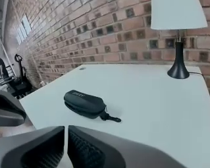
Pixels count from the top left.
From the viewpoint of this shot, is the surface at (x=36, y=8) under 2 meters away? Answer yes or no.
yes
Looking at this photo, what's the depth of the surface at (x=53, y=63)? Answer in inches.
approx. 45.8 inches
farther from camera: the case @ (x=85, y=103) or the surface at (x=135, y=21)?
the surface at (x=135, y=21)
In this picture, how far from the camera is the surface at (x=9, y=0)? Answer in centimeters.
approx. 95.2 centimeters
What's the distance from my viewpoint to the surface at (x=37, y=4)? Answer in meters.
approx. 0.728 meters
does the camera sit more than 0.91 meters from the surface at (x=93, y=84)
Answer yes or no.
no
